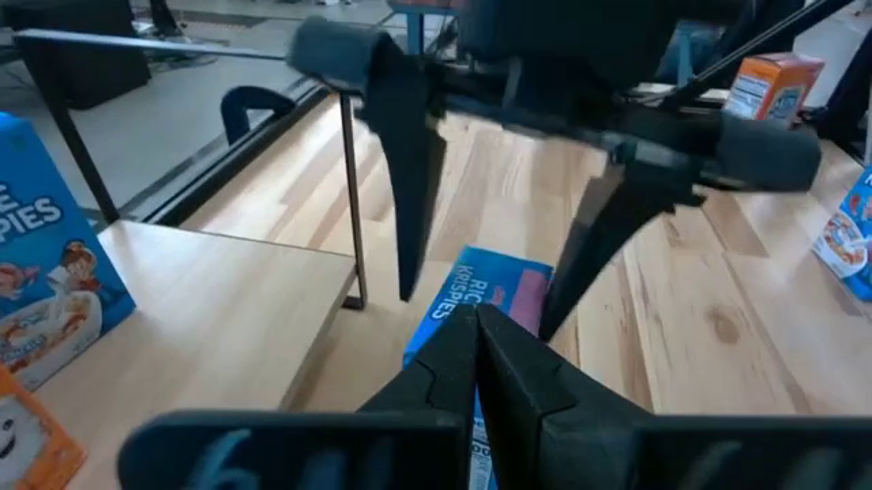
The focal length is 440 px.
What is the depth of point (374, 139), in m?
0.577
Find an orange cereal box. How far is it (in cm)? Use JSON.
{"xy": [41, 453], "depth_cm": 17.6}
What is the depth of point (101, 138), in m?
2.559
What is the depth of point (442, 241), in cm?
40.7
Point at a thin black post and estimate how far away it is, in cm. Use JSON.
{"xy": [34, 53], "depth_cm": 25.8}
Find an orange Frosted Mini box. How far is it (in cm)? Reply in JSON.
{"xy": [777, 76], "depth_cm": 45.5}
